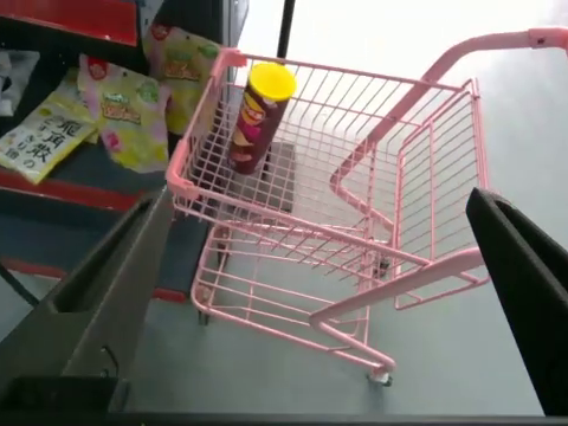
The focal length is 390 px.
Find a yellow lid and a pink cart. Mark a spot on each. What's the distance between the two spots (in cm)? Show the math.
Yellow lid: pixel (272, 81), depth ~ 53.8 cm
Pink cart: pixel (343, 214), depth ~ 140.6 cm
Difference across the image ~ 29.0 cm
Depth difference = 140.6 - 53.8 = 86.8 cm
Straight-line distance = sqrt(difference across the image**2 + depth difference**2) = sqrt(29.0**2 + 86.8**2) = 91.5 cm
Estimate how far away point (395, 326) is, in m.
1.272
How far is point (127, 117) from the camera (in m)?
0.685
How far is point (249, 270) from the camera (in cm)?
124.6
